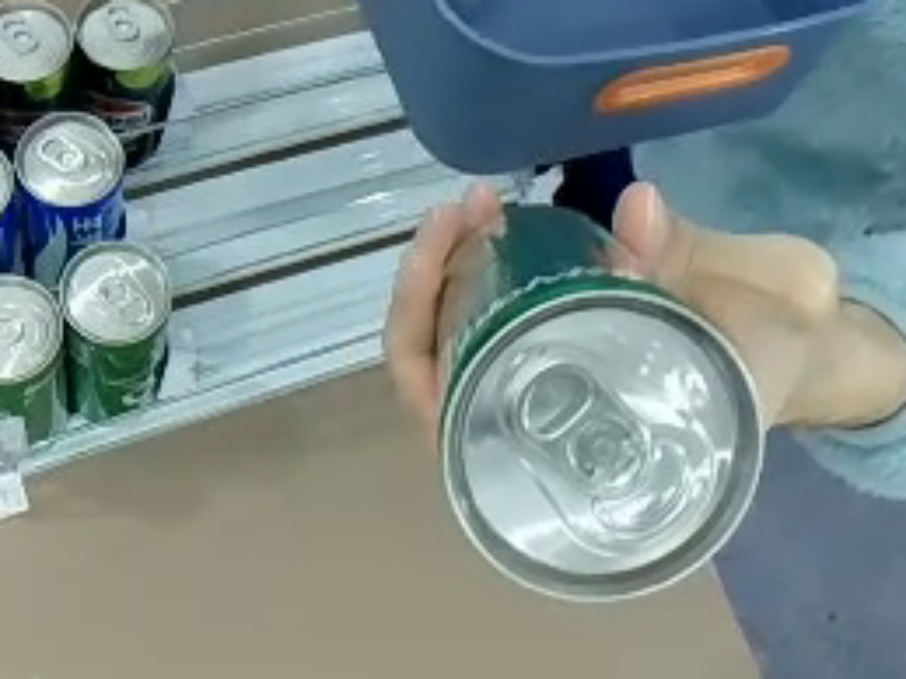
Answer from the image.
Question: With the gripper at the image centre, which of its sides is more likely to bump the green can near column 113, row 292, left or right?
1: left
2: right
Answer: 1

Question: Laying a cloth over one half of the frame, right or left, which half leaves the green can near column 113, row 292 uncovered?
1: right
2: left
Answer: 1

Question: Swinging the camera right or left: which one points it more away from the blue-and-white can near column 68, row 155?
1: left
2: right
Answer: 2

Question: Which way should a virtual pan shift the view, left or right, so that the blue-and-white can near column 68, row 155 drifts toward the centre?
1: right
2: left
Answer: 2

